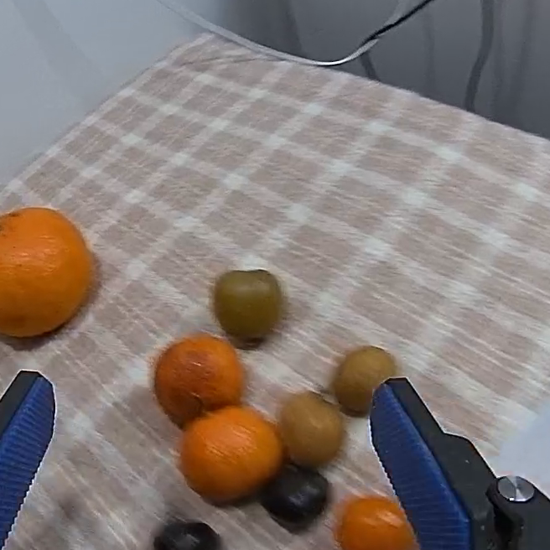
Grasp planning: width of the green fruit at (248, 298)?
1.2 inches
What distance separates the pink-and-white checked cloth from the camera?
9.1 inches
